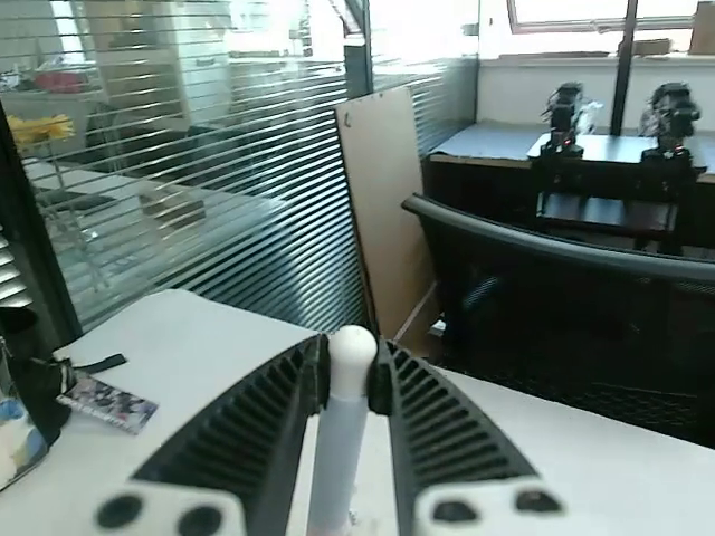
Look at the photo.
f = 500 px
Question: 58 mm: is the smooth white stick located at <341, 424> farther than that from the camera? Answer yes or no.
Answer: Yes

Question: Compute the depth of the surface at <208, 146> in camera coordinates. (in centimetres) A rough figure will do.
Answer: 96 cm

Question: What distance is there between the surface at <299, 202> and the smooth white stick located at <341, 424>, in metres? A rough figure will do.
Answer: 1.12 m

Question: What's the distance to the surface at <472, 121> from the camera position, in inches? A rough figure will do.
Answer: 80 in

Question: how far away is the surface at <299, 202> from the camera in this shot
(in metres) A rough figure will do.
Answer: 1.23 m

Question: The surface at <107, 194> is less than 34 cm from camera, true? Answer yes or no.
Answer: No

